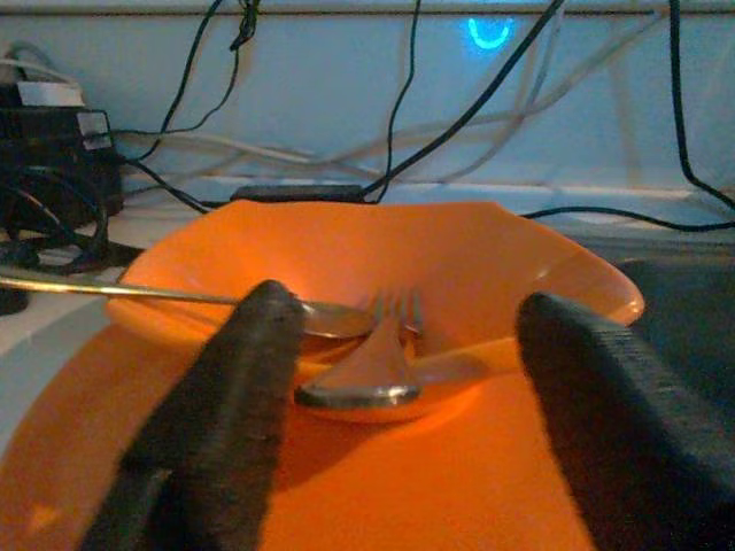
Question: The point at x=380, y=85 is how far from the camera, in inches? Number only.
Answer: 18

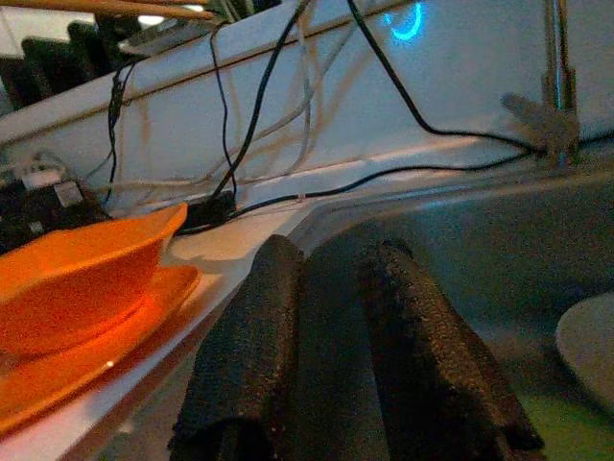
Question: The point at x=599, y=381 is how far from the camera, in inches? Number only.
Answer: 11

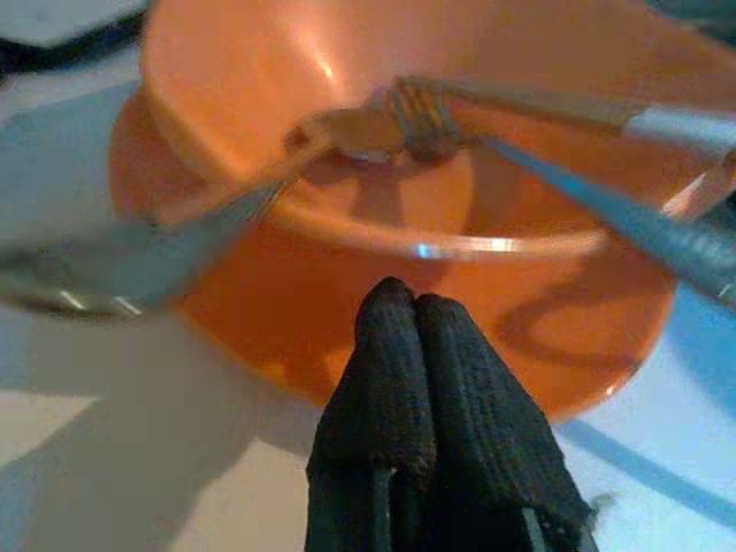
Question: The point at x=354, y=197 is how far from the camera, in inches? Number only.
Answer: 7

